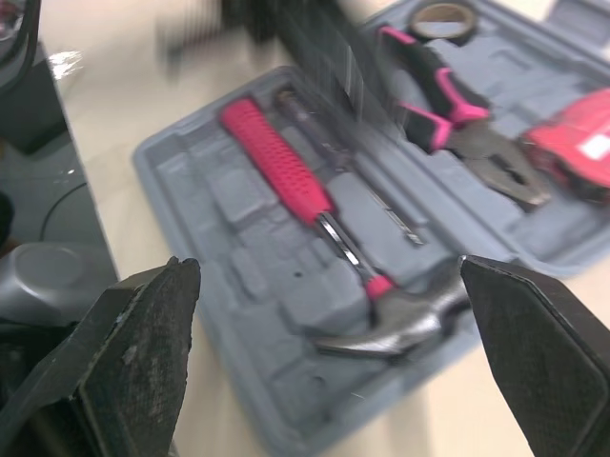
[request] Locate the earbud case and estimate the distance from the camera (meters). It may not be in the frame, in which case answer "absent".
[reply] absent
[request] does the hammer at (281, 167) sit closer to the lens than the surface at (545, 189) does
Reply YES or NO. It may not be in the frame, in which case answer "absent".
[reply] NO
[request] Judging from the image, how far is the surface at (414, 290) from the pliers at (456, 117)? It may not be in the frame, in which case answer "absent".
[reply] 0.098 meters
